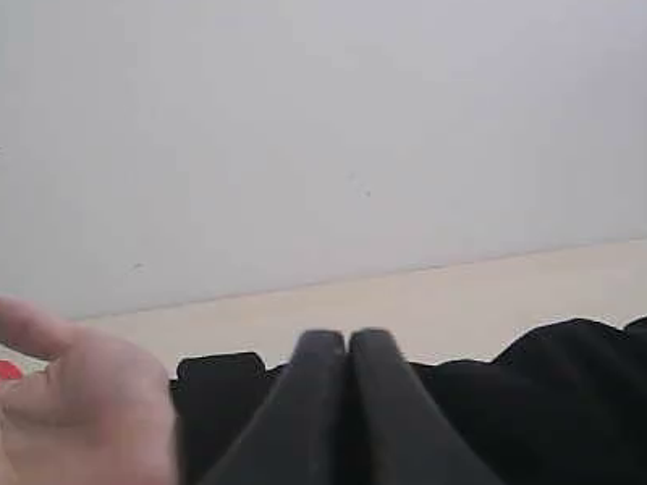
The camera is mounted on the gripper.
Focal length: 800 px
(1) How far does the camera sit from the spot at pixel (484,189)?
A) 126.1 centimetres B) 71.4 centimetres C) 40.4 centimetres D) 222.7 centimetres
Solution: B) 71.4 centimetres
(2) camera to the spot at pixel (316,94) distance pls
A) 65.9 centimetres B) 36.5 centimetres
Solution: A) 65.9 centimetres
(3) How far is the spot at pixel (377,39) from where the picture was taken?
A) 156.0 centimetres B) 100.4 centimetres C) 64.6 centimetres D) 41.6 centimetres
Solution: C) 64.6 centimetres
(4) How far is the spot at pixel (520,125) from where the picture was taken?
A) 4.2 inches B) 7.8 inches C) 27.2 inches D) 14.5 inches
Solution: C) 27.2 inches
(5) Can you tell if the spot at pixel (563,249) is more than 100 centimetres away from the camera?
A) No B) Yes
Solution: A) No
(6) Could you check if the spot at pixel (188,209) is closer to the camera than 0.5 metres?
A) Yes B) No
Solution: B) No
